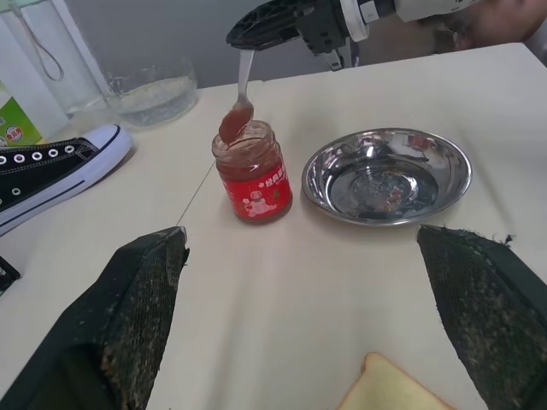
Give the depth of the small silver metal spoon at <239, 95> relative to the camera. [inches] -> Maybe 11.5 inches.
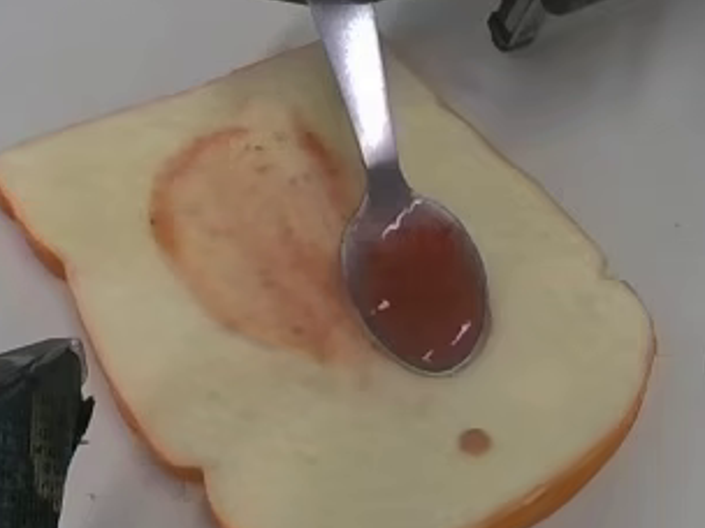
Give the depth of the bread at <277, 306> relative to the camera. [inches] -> Maybe 7.8 inches.
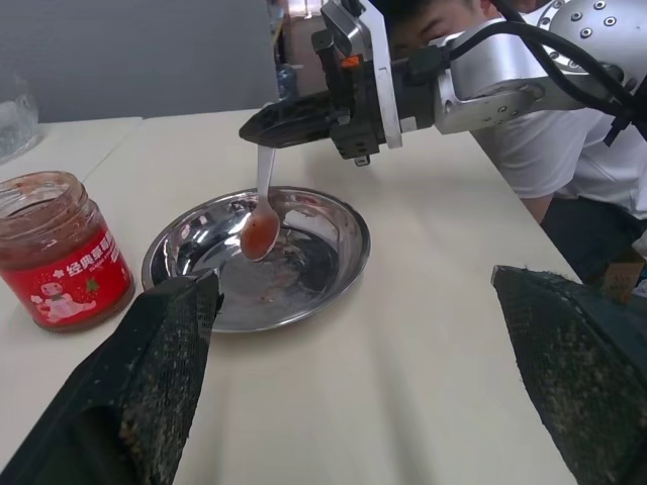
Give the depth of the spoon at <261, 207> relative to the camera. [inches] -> Maybe 11.5 inches.
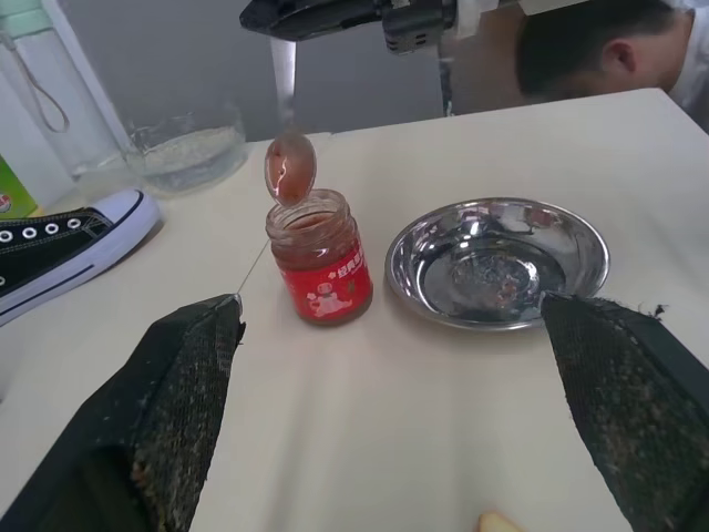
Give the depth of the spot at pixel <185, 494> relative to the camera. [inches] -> Maybe 2.7 inches.
